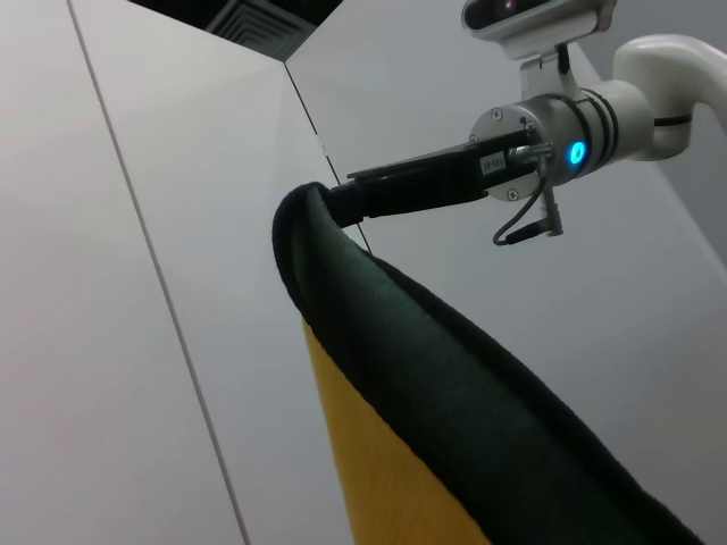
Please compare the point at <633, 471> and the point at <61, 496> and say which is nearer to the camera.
Looks like the point at <61, 496>.
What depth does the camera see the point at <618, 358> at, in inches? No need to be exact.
Roughly 32 inches.
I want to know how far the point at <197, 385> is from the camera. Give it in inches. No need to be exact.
27 inches or so.
